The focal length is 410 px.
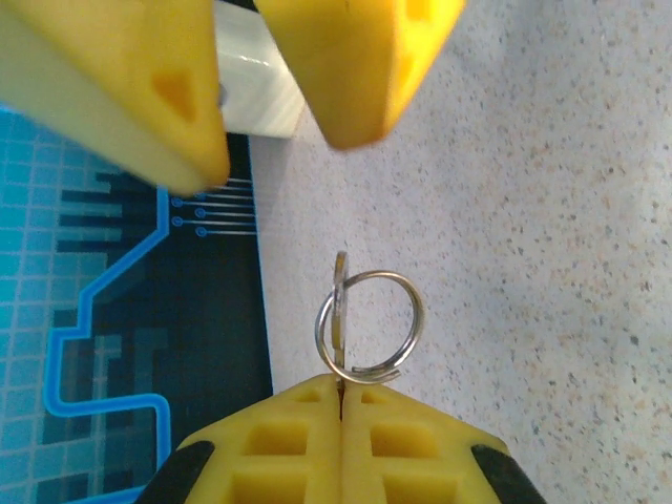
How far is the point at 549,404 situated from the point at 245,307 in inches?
21.66

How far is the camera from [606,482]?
18.6 centimetres

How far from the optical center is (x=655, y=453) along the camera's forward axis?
169 mm

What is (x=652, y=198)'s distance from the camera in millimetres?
172

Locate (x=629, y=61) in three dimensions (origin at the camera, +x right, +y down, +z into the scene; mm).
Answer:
(132, -85, 181)

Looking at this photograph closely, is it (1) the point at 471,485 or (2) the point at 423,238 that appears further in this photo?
(2) the point at 423,238

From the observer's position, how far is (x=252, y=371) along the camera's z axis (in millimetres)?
657

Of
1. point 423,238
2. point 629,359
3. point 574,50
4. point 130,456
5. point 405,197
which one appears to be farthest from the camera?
point 130,456

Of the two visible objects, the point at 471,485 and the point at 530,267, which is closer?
the point at 471,485

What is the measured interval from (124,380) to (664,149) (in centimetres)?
63.9

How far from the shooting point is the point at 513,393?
232 millimetres

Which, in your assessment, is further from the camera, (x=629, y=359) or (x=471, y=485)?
(x=629, y=359)

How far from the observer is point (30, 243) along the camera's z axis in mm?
593

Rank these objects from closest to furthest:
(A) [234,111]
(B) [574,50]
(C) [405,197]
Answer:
(B) [574,50]
(C) [405,197]
(A) [234,111]

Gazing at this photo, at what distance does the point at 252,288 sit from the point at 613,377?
23.33 inches

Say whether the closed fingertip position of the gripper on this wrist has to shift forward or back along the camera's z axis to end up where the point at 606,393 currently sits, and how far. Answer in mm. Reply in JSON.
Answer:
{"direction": "forward", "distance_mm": 94}

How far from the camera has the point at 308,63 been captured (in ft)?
0.266

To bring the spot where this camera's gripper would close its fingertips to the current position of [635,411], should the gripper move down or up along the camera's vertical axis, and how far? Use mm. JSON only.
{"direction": "down", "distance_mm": 35}

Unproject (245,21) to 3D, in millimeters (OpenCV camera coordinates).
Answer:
(-107, -271, 477)

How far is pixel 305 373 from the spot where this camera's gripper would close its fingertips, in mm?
428

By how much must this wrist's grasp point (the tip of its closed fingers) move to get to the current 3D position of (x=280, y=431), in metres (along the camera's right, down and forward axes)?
(-0.011, -0.003, -0.023)

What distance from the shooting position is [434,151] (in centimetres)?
29.8

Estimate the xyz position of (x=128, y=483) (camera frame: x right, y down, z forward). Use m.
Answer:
(-0.273, 0.305, 0.532)

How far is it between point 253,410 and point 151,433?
59.2 cm

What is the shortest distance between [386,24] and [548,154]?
0.182 m

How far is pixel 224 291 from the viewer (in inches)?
27.08

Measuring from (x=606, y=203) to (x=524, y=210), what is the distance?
45 millimetres
